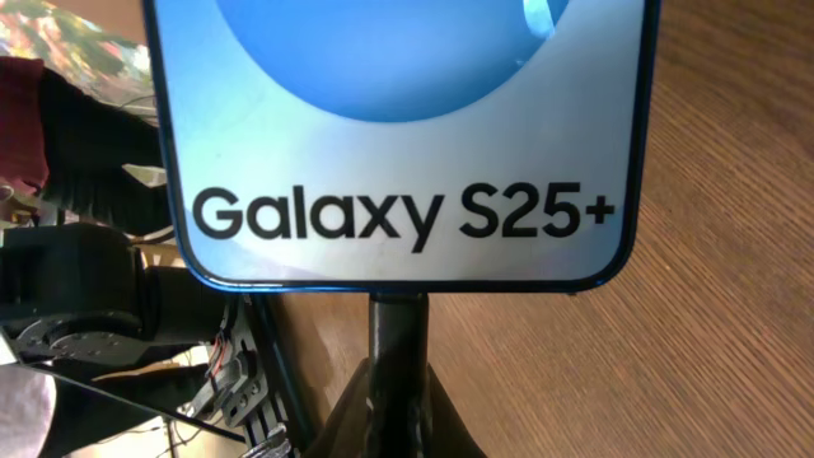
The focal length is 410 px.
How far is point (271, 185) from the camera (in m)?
0.066
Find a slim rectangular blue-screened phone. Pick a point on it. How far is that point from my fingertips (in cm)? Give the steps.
Where the fingertips would meet: at (402, 380), depth ≈ 9.5 cm
Slim rectangular blue-screened phone: at (402, 134), depth ≈ 6.2 cm
Ahead = object depth - fingertip depth = 6.2 - 9.5 = -3.3 cm
Right of the fingertips ≈ 0.0 cm
Down from the fingertips ≈ -4.9 cm
Total distance = sqrt(ahead^2 + right^2 + down^2) = sqrt((-3.3)^2 + 0.0^2 + (-4.9)^2) = 5.9 cm
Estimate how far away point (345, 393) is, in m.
0.075
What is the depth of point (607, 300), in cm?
19.6
